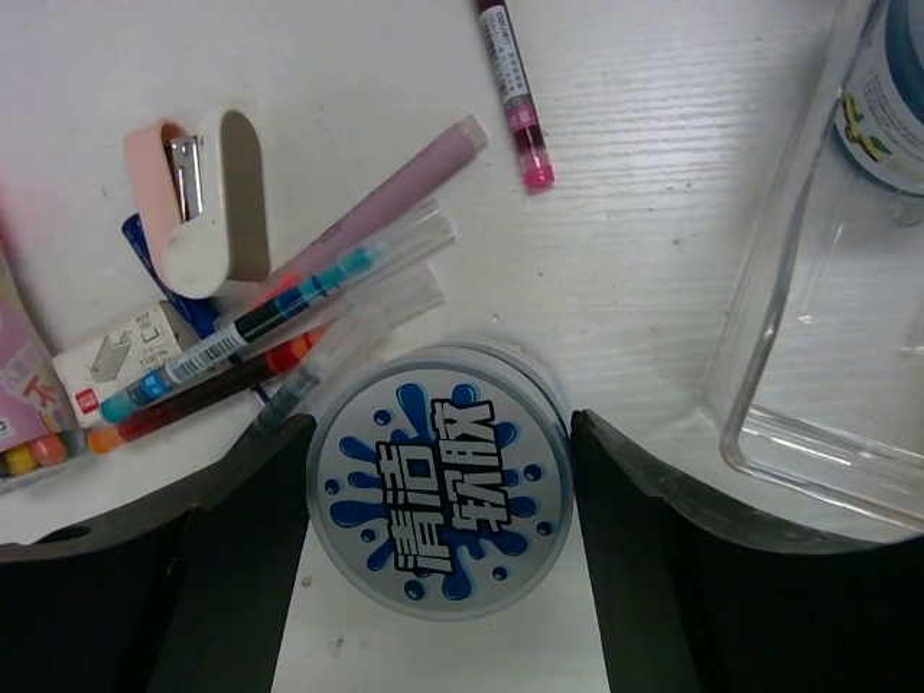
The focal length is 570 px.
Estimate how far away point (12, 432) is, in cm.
19.7
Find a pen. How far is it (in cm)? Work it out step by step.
Pixel: (396, 246)
Opposite edges: (100, 409), (446, 220)
Size in the image = sqrt((446 - 100)**2 + (409 - 220)**2) = 394 px
True size ~ 14.2 cm
Distance from the camera = focal length * true size / size in the image = 570 * 14.2 / 394 = 20.5 cm
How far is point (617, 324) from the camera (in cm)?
19.4
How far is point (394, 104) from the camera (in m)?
0.20
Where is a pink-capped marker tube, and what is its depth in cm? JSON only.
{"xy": [508, 68], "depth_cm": 19.0}
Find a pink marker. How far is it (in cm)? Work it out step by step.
Pixel: (451, 152)
Opposite edges: (281, 291), (481, 127)
Size in the image = sqrt((481 - 281)**2 + (291 - 127)**2) = 259 px
True size ~ 9.1 cm
Distance from the camera = focal length * true size / size in the image = 570 * 9.1 / 259 = 20.0 cm
